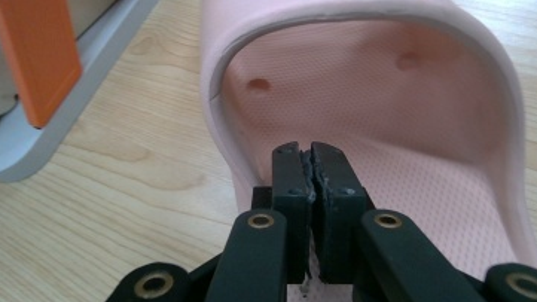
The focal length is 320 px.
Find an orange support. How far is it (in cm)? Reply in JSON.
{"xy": [26, 0], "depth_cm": 13.9}
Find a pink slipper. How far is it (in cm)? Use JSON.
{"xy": [350, 63], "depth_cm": 16.3}
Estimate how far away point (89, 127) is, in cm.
17.5
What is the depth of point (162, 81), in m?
0.180
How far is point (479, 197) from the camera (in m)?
0.112
